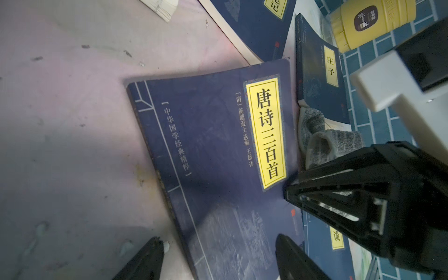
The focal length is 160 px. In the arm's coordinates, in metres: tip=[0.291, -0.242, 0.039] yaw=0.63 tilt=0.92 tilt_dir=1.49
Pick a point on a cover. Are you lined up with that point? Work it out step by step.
Cover: pixel (220, 254)
Going straight down, the gripper lands at: (199, 230)
Error right in the picture ~ 0.019 m
Error up in the picture ~ -0.020 m
Picture right, in the arm's axes = (cos(yaw), sin(yaw)) = (cos(0.63), sin(0.63)) = (0.808, 0.589)
Picture up, in the arm's axes = (-sin(yaw), cos(yaw)) = (-0.589, 0.808)
Move = error right * picture right + error up * picture up = 0.019 * (0.808, 0.589) + (-0.020) * (-0.589, 0.808) = (0.027, -0.005) m
Goal = tip + move = (0.291, -0.242) + (0.027, -0.005) = (0.318, -0.247) m
Distance to move = sqrt(0.027**2 + (-0.005)**2) = 0.027 m
Lined up (within 0.02 m)? 0.027 >= 0.02, so no
